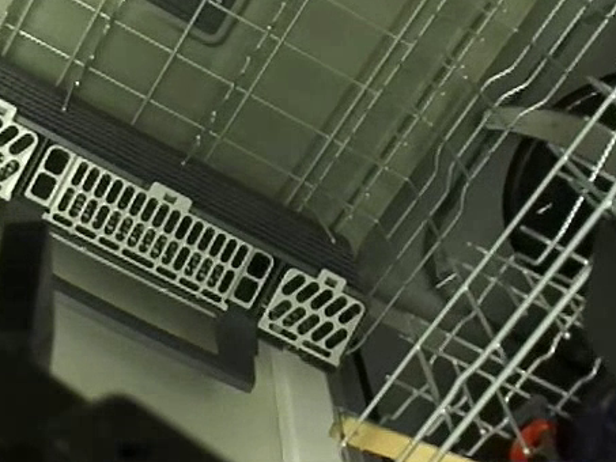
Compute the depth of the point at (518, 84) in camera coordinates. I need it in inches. About 43.9 inches from the camera.
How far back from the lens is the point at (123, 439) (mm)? 93 millimeters.
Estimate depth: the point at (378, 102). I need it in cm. The point at (378, 102) sits about 111.4 centimeters away.
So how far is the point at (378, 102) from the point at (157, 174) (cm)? About 28.8 centimeters, straight-line.
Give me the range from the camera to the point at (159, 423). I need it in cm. Its depth is about 9.6 centimeters.
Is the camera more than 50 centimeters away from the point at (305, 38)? yes
